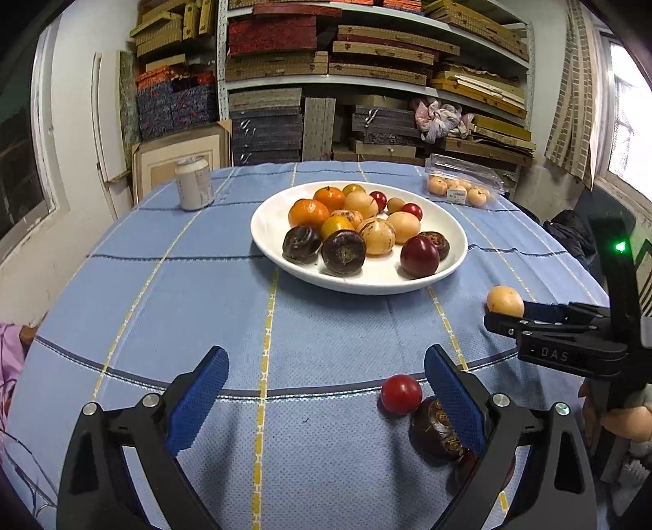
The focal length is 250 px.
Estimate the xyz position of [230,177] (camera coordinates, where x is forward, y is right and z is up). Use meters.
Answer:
(0.516, -0.224, 0.230)

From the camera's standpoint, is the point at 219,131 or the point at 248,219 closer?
the point at 248,219

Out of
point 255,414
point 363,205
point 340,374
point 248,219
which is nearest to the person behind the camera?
point 255,414

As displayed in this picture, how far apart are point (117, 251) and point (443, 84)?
151.4 centimetres

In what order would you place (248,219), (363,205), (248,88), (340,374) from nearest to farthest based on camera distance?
1. (340,374)
2. (363,205)
3. (248,219)
4. (248,88)

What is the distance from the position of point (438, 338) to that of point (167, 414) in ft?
0.659

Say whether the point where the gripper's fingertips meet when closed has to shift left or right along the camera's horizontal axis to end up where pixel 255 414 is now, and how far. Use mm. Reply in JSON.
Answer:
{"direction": "left", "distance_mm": 48}

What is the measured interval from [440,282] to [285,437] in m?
0.214

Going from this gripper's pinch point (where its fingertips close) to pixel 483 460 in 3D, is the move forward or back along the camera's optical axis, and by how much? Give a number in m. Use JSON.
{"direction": "back", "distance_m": 0.089}

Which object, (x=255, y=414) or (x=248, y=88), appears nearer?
(x=255, y=414)

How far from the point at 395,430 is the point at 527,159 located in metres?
1.820

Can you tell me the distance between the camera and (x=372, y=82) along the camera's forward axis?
1002 millimetres

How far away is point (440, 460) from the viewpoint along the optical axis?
4.64 inches

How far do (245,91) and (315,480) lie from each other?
4.907 ft

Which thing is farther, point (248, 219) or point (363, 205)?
point (248, 219)

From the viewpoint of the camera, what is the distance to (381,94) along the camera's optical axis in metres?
1.125

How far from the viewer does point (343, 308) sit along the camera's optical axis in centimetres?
22.4

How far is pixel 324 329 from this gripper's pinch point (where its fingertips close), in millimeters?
75

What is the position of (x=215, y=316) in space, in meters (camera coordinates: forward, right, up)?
(0.210, -0.102, -0.035)

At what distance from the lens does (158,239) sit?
0.311m

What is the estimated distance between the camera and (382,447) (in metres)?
0.130

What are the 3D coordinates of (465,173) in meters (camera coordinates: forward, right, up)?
(0.428, 0.284, 0.213)

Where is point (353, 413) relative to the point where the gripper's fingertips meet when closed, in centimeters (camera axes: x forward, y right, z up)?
(1.9, 1.8, -5.6)

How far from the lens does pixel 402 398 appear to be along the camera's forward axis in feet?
0.451

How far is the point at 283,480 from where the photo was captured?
4.41 inches

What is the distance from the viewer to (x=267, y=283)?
0.806ft

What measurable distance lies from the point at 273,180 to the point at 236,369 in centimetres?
42.4
